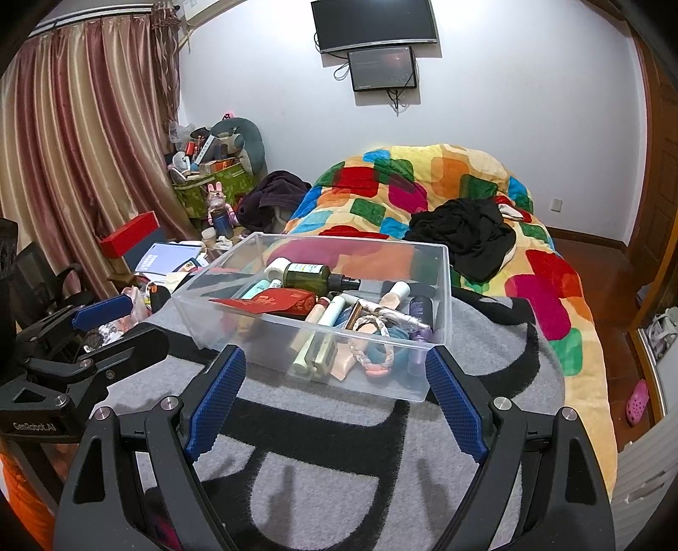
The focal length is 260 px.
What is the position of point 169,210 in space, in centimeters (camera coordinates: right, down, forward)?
(-122.1, -52.9, 162.3)

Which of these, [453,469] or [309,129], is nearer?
[453,469]

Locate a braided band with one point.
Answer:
(373, 335)

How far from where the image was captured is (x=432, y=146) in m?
0.807

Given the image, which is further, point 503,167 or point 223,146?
point 223,146

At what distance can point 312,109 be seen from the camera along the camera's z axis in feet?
4.968

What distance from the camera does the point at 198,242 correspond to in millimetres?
1028

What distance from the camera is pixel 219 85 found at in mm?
1498

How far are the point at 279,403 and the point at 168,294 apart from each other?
2.203ft

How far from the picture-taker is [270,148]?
1.766 meters

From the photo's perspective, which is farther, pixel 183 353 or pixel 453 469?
pixel 183 353

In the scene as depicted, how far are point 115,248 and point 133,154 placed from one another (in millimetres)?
967

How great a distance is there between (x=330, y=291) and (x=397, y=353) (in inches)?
6.57

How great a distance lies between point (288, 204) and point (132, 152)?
4.471 feet

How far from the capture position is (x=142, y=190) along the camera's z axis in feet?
4.672

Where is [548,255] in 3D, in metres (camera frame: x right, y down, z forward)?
(0.553, -0.065, 0.503)

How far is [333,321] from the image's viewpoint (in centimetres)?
28.0

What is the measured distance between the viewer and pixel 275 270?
341 millimetres
